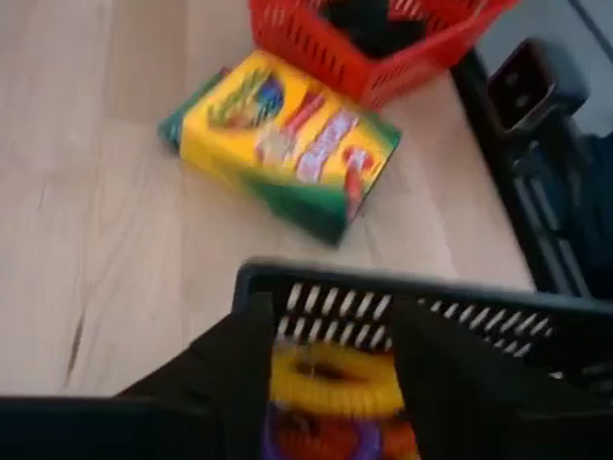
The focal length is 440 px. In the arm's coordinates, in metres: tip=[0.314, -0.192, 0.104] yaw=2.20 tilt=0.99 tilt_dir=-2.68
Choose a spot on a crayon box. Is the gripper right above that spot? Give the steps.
Crayon box: at (281, 128)
Where the gripper would land: (278, 384)
Error right in the picture ≈ -0.001 m
Error up in the picture ≈ 0.129 m
Picture right, in the arm's axes = (cos(yaw), sin(yaw)) = (cos(2.20), sin(2.20)) = (-0.589, 0.808)
Picture up, in the arm's axes = (-sin(yaw), cos(yaw)) = (-0.808, -0.589)
Move = error right × picture right + error up × picture up = -0.001 × (-0.589, 0.808) + 0.129 × (-0.808, -0.589) = (-0.104, -0.077) m
Target = tip + move = (0.314, -0.192) + (-0.104, -0.077) = (0.210, -0.269) m
Length of the move = √((-0.104)² + (-0.077)²) = 0.129 m
Lined up (within 0.02 m)? 0.129 ≥ 0.02, so no
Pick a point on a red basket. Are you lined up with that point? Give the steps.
Red basket: at (380, 30)
Where the gripper would land: (278, 384)
Error right in the picture ≈ 0.063 m
Error up in the picture ≈ 0.233 m
Picture right, in the arm's axes = (cos(yaw), sin(yaw)) = (cos(2.20), sin(2.20)) = (-0.589, 0.808)
Picture up, in the arm's axes = (-sin(yaw), cos(yaw)) = (-0.808, -0.589)
Move = error right × picture right + error up × picture up = 0.063 × (-0.589, 0.808) + 0.233 × (-0.808, -0.589) = (-0.225, -0.086) m
Target = tip + move = (0.314, -0.192) + (-0.225, -0.086) = (0.089, -0.278) m
Length of the move = √((-0.225)² + (-0.086)²) = 0.241 m
Lined up (within 0.02 m)? 0.241 ≥ 0.02, so no
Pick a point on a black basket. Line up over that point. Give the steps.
Black basket: at (556, 333)
Where the gripper would land: (278, 384)
Error right in the picture ≈ 0.118 m
Error up in the picture ≈ 0.026 m
Picture right, in the arm's axes = (cos(yaw), sin(yaw)) = (cos(2.20), sin(2.20)) = (-0.589, 0.808)
Picture up, in the arm's axes = (-sin(yaw), cos(yaw)) = (-0.808, -0.589)
Move = error right × picture right + error up × picture up = 0.118 × (-0.589, 0.808) + 0.026 × (-0.808, -0.589) = (-0.091, 0.080) m
Target = tip + move = (0.314, -0.192) + (-0.091, 0.080) = (0.223, -0.112) m
Length of the move = √((-0.091)² + 0.080²) = 0.121 m
Already lined up (within 0.02 m)? 0.121 ≥ 0.02, so no
